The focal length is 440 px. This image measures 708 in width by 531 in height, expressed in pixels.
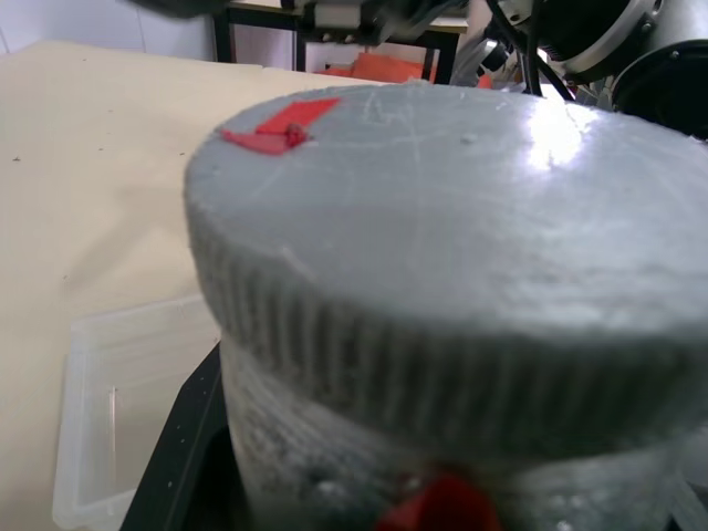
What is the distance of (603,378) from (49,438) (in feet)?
0.784

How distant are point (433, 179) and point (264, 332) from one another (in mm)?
36

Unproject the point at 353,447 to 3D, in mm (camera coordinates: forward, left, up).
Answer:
(67, 0, -28)

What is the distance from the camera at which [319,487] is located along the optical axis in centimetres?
7.2

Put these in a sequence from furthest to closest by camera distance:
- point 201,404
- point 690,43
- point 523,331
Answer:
1. point 690,43
2. point 201,404
3. point 523,331

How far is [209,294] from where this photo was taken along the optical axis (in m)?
0.070

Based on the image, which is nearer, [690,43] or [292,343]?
[292,343]

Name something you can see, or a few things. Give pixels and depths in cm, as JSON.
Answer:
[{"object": "lid", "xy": [444, 221], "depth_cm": 6.4}]

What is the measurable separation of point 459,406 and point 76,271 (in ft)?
1.047

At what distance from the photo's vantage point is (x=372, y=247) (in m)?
0.060

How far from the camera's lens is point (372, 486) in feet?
0.227

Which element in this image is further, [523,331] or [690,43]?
[690,43]

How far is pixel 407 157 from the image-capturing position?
3.03 inches

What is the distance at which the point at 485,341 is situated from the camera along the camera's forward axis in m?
0.052

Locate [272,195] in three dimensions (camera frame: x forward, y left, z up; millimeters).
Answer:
(68, 13, 11)

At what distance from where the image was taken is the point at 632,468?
0.214ft

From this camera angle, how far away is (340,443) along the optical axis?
68 mm

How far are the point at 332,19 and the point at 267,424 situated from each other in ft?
0.557
